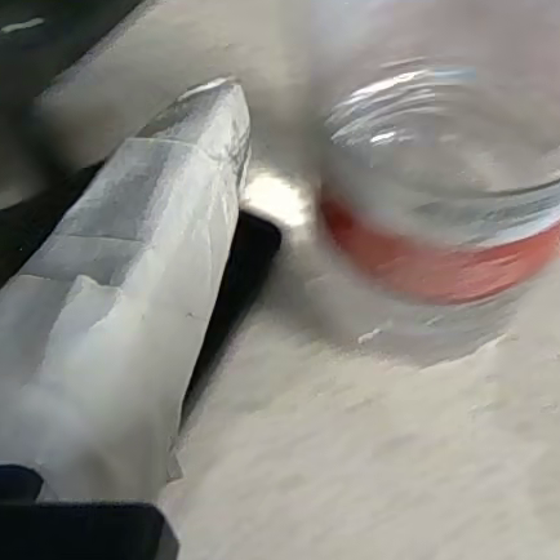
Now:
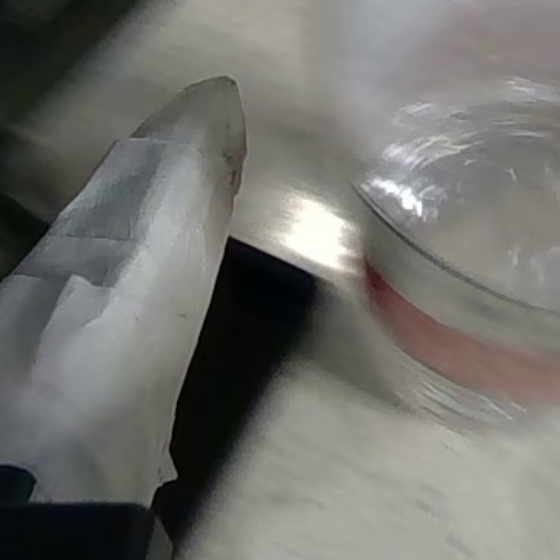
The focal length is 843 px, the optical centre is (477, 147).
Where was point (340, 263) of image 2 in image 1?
[301, 218]
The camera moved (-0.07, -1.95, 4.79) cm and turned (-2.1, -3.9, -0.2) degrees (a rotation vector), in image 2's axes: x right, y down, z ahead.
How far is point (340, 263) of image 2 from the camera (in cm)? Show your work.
In image 1: (301, 218)
Lens distortion: small
Without the rotation = (301, 218) rotated by (2.1, 3.9, 0.2) degrees = (360, 186)
Shift in y = 186 - 263 = -77 px
Pixels from centre = 186 - 147 = 39 px
Depth = (focal length * move down - pixels from centre * move ahead) / shift = (843 * (-1.95) - 39 * 4.79) / (-77) = (-1643.85 - 186.81) / (-77) = -1830.66 / (-77) = 23.8 cm
